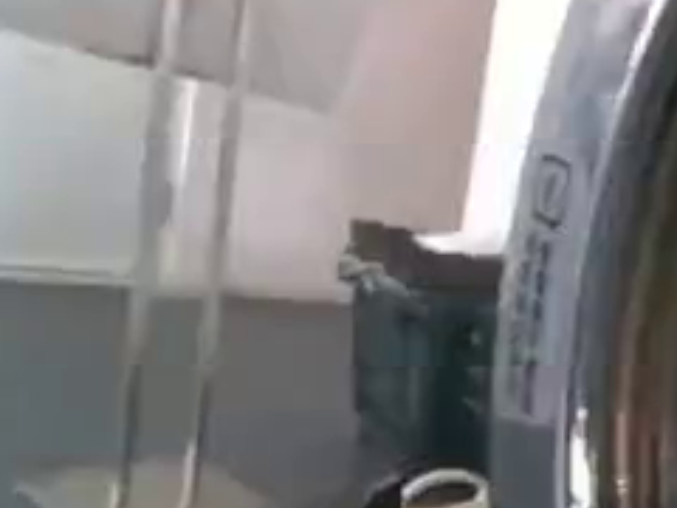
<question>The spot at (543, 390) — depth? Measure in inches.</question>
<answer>11.5</answer>
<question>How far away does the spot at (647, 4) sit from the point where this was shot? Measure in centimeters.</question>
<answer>26.0</answer>
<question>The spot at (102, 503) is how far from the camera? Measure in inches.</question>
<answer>57.6</answer>
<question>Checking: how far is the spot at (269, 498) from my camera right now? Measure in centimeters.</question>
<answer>153.9</answer>
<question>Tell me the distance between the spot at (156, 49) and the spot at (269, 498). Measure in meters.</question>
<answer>0.697</answer>
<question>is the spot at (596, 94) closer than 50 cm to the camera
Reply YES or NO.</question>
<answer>YES.</answer>
